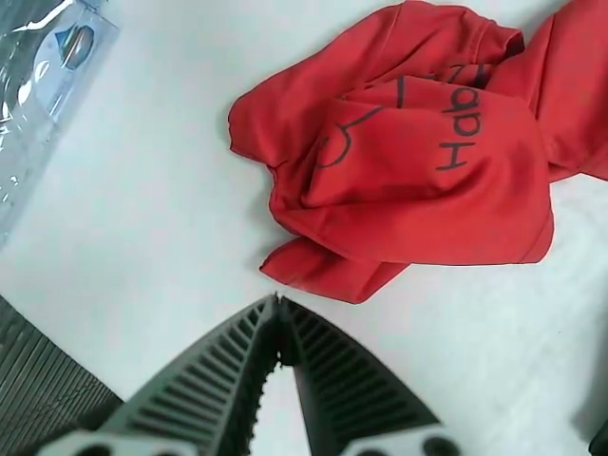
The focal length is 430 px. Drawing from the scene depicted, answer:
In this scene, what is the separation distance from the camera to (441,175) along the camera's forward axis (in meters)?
0.220

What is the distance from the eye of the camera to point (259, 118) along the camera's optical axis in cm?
26.5

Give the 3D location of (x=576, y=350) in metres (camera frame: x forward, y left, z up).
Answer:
(0.245, -0.155, -0.070)

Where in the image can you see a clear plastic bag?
(47,57)

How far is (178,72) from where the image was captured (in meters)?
0.291

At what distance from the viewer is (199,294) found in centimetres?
29.0

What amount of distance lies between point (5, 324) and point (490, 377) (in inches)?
49.83

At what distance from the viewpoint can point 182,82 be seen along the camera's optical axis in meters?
0.290

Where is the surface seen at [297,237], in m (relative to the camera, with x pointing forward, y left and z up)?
(0.269, 0.004, -0.007)

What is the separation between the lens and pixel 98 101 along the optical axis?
303 mm

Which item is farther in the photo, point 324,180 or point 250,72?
point 250,72

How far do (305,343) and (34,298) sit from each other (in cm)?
28.8

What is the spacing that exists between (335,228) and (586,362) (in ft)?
0.533

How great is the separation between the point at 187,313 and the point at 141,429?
220mm

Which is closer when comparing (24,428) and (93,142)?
(93,142)

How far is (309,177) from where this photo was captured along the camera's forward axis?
25.1cm

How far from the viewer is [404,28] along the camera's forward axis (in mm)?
250
